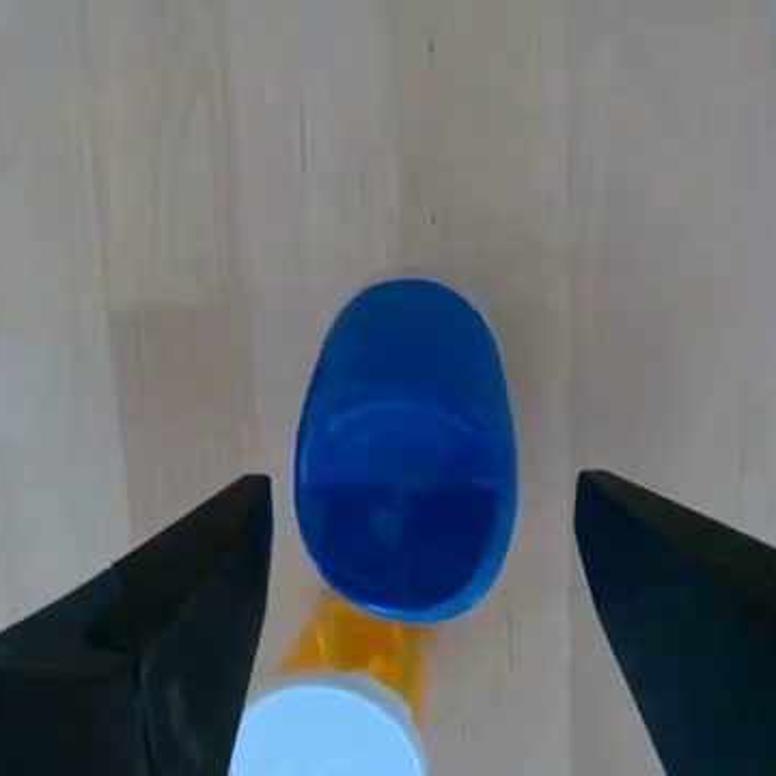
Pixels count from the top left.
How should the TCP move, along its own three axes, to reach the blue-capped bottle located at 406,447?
Left by 0.1 in; up by 0.4 in; back by 0.0 in.
